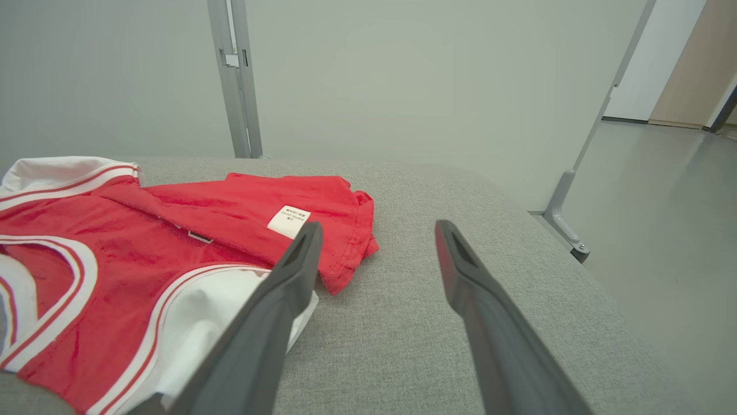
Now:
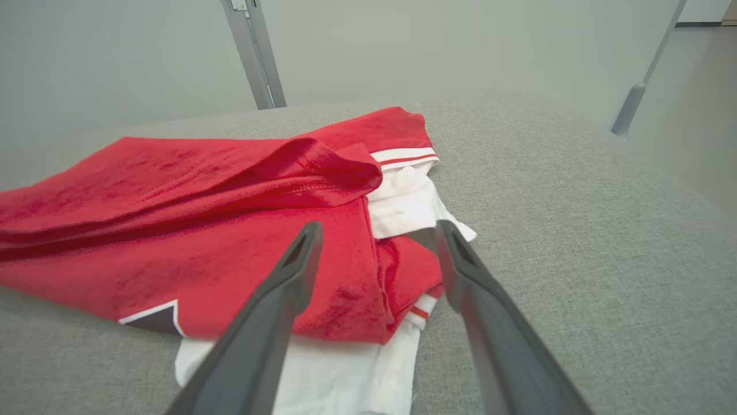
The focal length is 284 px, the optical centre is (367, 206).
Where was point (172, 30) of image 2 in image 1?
[165, 73]
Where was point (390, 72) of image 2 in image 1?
[360, 137]
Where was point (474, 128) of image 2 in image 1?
[417, 200]
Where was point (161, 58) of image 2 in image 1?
[149, 95]
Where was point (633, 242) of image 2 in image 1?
[521, 308]
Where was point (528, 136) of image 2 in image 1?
[458, 213]
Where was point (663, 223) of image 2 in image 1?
[548, 295]
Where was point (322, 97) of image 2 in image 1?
[296, 149]
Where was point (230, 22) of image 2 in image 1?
[221, 75]
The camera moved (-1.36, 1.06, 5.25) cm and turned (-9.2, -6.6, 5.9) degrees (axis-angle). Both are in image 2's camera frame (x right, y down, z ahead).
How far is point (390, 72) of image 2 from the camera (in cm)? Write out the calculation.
In image 1: (360, 137)
Lens distortion: small
With the camera's turn undone = (360, 137) rotated by (9.2, 6.6, -5.9) degrees = (383, 86)
Parallax in y = 86 - 72 = 14 px
Pixels from centre = 86 - 206 = -120 px
Depth = (focal length × move down - pixels from centre × move ahead) / parallax = (284 × 1.06 - (-120) × 5.25) / 14 = (301.04 - (-630)) / 14 = 931.04 / 14 = 66.5 cm
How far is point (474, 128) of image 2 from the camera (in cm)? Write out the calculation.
In image 1: (417, 200)
Lens distortion: small
With the camera's turn undone = (417, 200) rotated by (9.2, 6.6, -5.9) degrees = (449, 146)
Parallax in x = 449 - 474 = -25 px
Pixels from centre = 449 - 367 = 82 px
Depth = (focal length × move right - pixels from centre × move ahead) / parallax = (284 × (-1.36) - 82 × 5.25) / (-25) = (-386.24 - 430.5) / (-25) = -816.74 / (-25) = 32.7 cm
